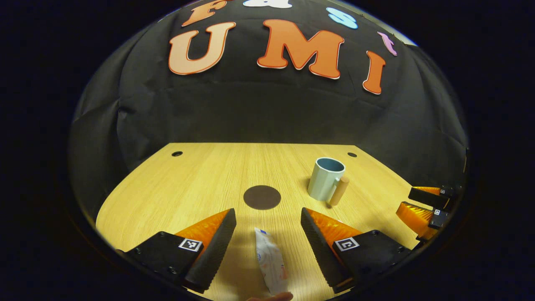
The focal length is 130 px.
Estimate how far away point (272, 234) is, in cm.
21.4
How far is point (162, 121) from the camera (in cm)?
52.3
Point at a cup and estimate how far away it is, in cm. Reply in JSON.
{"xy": [326, 179], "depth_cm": 27.6}
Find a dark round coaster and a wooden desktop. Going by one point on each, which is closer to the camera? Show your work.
Dark round coaster: at (262, 197), depth ≈ 31.9 cm
Wooden desktop: at (200, 179), depth ≈ 36.2 cm
Compare the depths: 31.9 < 36.2
Closer: dark round coaster
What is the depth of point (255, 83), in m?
0.501
